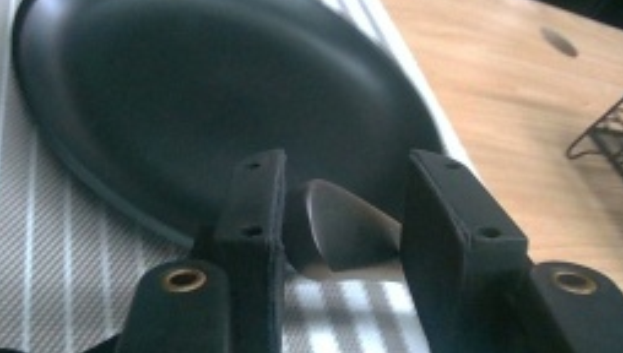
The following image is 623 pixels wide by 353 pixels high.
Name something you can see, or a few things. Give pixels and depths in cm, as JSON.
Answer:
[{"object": "black plate", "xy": [207, 69], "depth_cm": 27.6}]

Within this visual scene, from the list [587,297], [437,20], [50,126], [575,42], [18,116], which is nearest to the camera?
[587,297]

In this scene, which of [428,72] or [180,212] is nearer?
[180,212]

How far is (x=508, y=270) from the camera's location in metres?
0.075

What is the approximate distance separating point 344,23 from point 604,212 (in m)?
0.228

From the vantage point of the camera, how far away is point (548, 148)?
406mm

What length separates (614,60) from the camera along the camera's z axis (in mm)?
620

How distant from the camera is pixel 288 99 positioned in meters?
0.291

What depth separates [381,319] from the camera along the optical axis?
0.760 feet

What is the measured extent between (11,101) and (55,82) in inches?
0.99

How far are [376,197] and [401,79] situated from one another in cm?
9.1

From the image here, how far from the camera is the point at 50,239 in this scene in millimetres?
189

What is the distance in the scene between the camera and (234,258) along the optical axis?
0.249 ft

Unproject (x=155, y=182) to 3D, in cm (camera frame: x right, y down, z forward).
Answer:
(-6.3, 0.2, 21.4)

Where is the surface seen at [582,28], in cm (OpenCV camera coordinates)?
(32.5, -17.8, 64.6)

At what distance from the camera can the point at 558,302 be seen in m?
0.066

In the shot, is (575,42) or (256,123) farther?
(575,42)

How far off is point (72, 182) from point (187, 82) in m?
0.082
